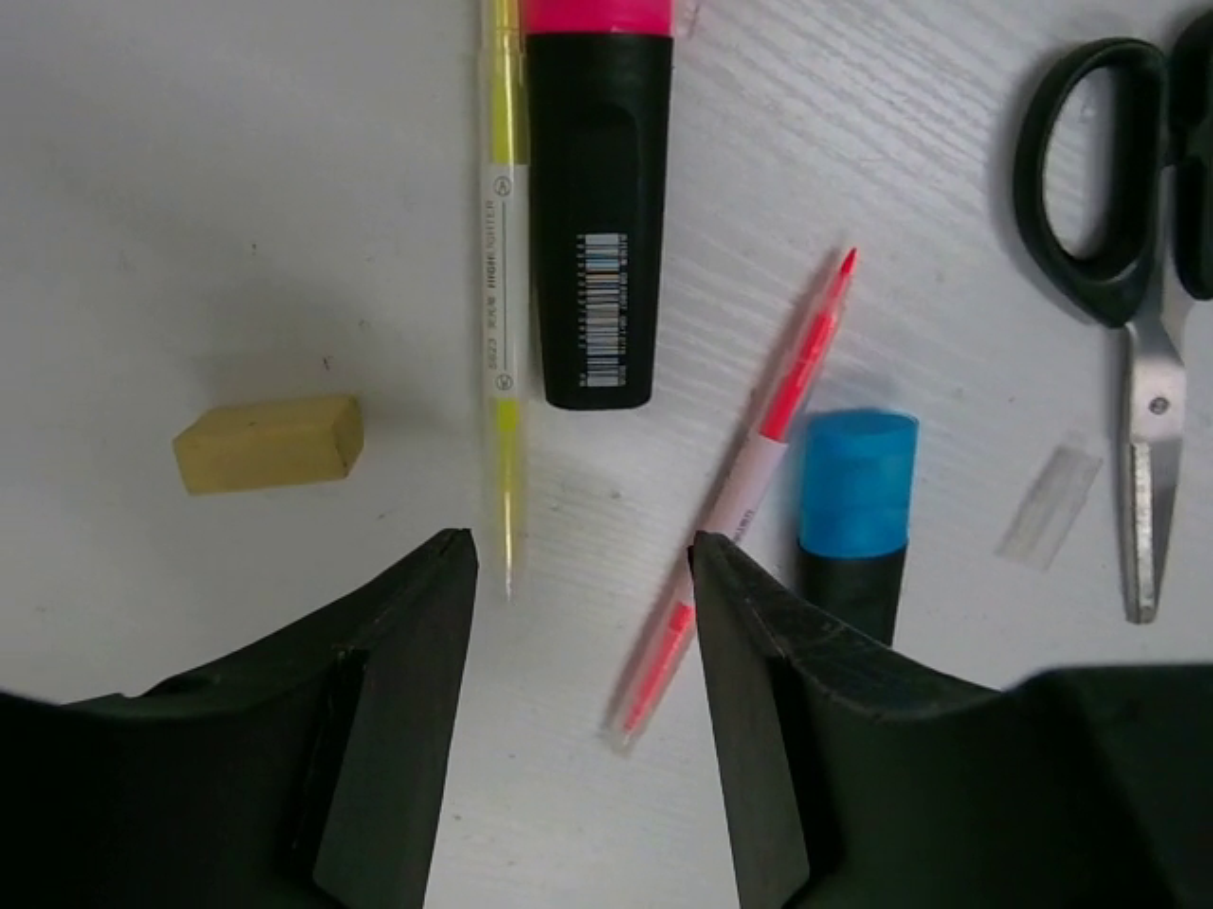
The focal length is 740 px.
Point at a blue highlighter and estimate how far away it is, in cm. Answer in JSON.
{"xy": [861, 453], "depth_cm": 16.8}
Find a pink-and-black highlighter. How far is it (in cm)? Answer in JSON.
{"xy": [599, 55], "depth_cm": 13.2}
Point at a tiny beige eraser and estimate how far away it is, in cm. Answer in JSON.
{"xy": [279, 444], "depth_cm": 14.8}
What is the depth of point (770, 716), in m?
0.075
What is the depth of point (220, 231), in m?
0.151
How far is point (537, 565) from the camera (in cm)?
18.8
